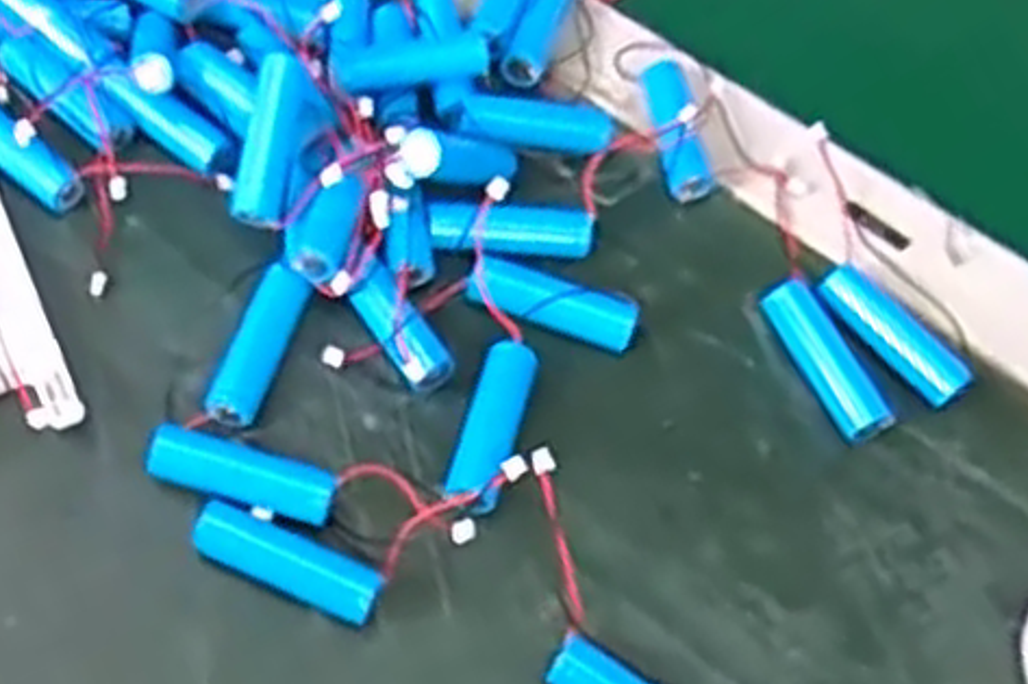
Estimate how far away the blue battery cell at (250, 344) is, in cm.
39.9
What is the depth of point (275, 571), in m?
0.359
